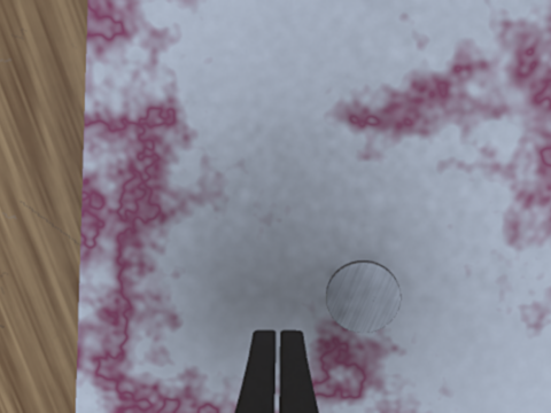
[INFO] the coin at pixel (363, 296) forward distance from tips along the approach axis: 1.6 inches.
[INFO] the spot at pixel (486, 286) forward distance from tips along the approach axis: 1.6 inches.
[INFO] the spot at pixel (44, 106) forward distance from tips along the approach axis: 2.5 inches.
